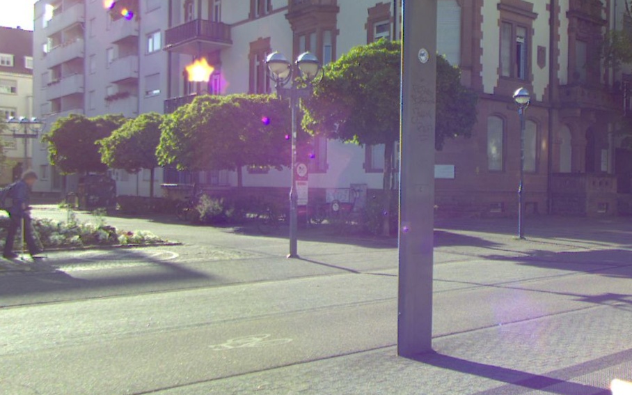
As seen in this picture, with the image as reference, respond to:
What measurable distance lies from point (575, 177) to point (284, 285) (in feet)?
74.3

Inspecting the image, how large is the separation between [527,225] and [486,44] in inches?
330

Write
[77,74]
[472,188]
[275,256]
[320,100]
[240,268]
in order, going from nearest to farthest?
[240,268]
[275,256]
[320,100]
[472,188]
[77,74]

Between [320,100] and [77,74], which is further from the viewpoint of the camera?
[77,74]

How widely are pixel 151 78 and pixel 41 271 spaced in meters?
37.5

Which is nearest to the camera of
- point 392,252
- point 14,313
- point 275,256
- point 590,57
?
point 14,313

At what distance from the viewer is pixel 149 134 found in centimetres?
3037

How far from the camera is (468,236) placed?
17.9 meters

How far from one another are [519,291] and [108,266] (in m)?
6.67

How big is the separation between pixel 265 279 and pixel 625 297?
17.4ft

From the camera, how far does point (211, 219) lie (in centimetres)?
2479

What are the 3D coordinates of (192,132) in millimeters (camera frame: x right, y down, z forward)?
(-4127, -2107, 23492)

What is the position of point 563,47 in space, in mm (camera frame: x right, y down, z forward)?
(11010, -6417, 29992)

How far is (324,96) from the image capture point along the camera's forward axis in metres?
17.9

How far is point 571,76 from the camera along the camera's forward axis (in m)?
30.3

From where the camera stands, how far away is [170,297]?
28.6 feet

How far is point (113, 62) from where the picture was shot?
5042cm

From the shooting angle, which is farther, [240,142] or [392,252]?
[240,142]

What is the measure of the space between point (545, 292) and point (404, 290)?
171 cm

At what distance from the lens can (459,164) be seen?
2689cm

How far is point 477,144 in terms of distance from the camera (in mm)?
26855

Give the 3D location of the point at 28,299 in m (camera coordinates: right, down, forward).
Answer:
(-3.60, 1.23, 8.97)

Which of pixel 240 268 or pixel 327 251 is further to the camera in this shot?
pixel 327 251
